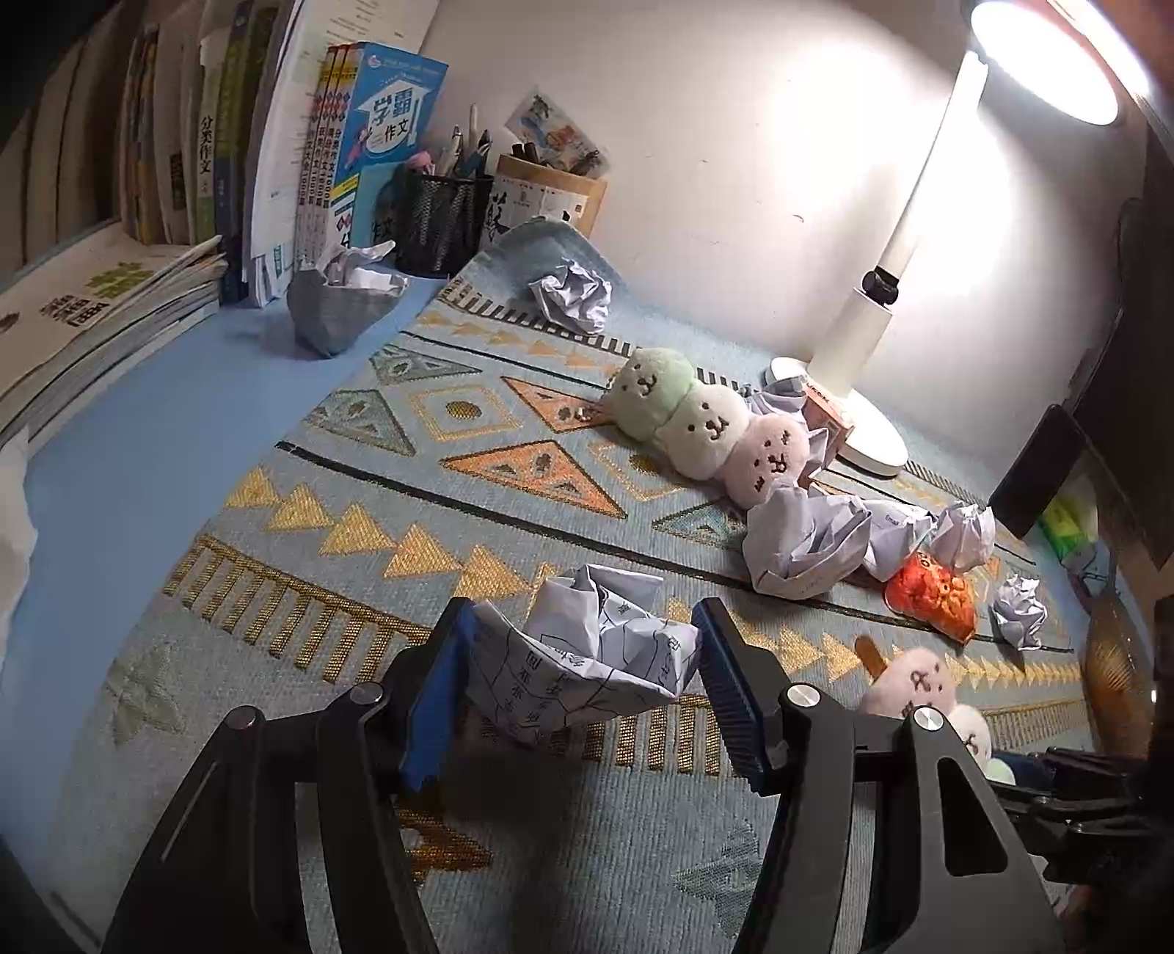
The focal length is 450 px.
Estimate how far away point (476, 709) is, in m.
0.120
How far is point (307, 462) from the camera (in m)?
0.168
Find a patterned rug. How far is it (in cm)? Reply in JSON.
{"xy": [454, 472], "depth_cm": 19.0}
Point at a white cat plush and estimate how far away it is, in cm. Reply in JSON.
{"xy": [711, 419], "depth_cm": 21.5}
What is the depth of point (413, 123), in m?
0.286
